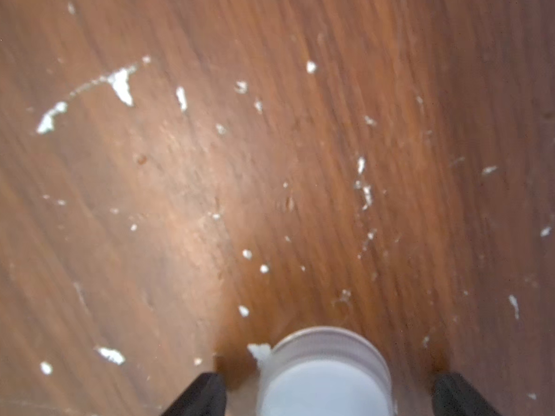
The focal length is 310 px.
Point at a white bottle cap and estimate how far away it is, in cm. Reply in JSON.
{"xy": [323, 401], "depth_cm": 8.7}
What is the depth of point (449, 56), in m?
0.078
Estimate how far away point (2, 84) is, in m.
0.079
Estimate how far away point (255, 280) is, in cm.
9.1
